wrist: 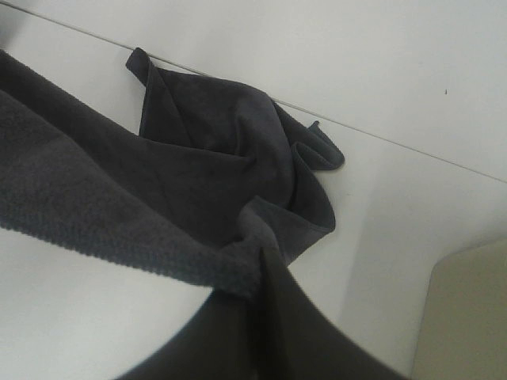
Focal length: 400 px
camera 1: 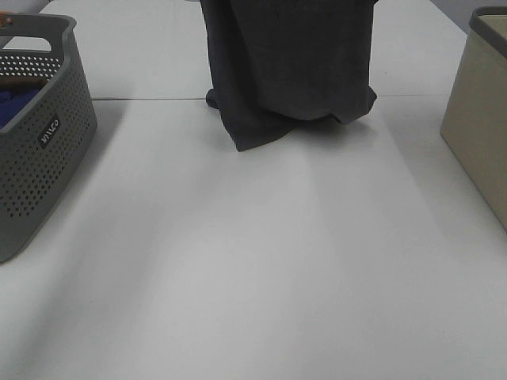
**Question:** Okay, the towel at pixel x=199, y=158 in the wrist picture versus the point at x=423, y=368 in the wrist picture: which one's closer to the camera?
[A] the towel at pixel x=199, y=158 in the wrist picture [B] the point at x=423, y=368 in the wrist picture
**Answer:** B

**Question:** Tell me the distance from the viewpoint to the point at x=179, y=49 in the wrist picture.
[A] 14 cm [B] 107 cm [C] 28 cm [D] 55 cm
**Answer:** D

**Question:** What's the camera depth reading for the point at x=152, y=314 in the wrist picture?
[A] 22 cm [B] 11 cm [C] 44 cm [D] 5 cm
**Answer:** C

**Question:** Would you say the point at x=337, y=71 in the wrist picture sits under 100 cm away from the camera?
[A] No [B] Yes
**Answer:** B

